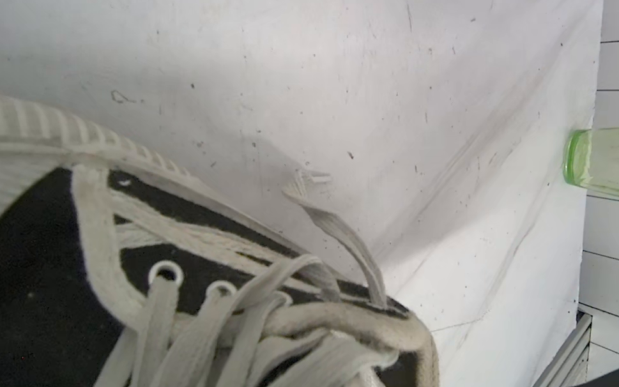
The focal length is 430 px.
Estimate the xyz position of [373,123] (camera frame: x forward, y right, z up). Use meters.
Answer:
(0.236, 0.037, 0.037)

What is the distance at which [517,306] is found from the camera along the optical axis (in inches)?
16.65

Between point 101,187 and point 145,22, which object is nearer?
point 101,187

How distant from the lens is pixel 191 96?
0.539 ft

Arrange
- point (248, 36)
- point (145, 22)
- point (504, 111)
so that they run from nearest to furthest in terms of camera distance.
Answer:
point (145, 22) < point (248, 36) < point (504, 111)

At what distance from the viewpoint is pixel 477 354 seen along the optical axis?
1.236 feet

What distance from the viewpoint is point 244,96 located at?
7.06 inches

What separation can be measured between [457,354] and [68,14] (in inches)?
13.36

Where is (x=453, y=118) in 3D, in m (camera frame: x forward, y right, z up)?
(0.292, 0.101, 0.049)

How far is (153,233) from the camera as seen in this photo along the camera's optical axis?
11.2cm

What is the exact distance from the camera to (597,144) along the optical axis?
1.394ft

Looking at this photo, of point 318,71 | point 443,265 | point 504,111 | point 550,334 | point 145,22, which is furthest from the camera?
point 550,334

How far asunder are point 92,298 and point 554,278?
20.39 inches

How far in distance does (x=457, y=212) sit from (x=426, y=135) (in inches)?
2.87

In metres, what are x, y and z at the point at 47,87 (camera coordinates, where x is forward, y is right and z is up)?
(0.134, -0.078, 0.030)

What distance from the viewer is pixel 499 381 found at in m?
0.423

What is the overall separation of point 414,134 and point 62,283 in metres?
0.207

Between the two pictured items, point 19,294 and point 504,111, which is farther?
point 504,111

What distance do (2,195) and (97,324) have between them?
0.123 feet

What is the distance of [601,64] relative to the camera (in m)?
0.537

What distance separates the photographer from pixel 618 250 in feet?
1.820

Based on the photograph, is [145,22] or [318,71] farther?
[318,71]

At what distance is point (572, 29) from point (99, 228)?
18.65 inches
